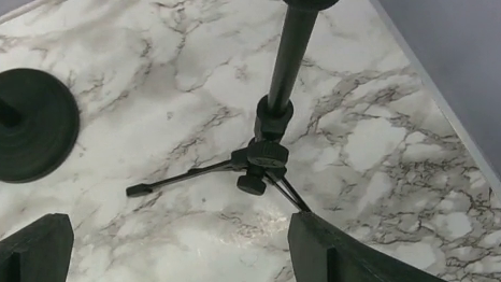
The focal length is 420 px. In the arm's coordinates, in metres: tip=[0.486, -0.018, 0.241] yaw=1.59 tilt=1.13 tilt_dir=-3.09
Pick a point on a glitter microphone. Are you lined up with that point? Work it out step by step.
Glitter microphone: at (20, 116)
Spot straight below the gripper: (212, 257)
Gap right in the image ≈ -0.168 m
Gap up in the image ≈ 0.125 m
Image right, in the arm's axes = (cos(yaw), sin(yaw)) = (cos(1.59), sin(1.59)) = (-0.019, 1.000)
Image up, in the arm's axes = (-sin(yaw), cos(yaw)) = (-1.000, -0.019)
Move = gap right * image right + gap up * image up = -0.168 * (-0.019, 1.000) + 0.125 * (-1.000, -0.019) = (-0.122, -0.170) m
New position = tip + move = (0.486, -0.018) + (-0.122, -0.170) = (0.364, -0.188) m
Distance to move = sqrt((-0.122)^2 + (-0.170)^2) = 0.209 m
Lined up (within 0.02 m)? 0.209 >= 0.02, so no
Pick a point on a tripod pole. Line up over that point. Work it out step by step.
Tripod pole: at (298, 26)
Spot straight below the gripper: (212, 257)
Gap right in the image ≈ 0.043 m
Gap up in the image ≈ 0.062 m
Image right, in the arm's axes = (cos(yaw), sin(yaw)) = (cos(1.59), sin(1.59)) = (-0.019, 1.000)
Image up, in the arm's axes = (-sin(yaw), cos(yaw)) = (-1.000, -0.019)
Move = gap right * image right + gap up * image up = 0.043 * (-0.019, 1.000) + 0.062 * (-1.000, -0.019) = (-0.063, 0.042) m
New position = tip + move = (0.486, -0.018) + (-0.063, 0.042) = (0.423, 0.024) m
Distance to move = sqrt((-0.063)^2 + 0.042^2) = 0.076 m
Lined up to begin with (within 0.02 m)? 0.076 >= 0.02, so no
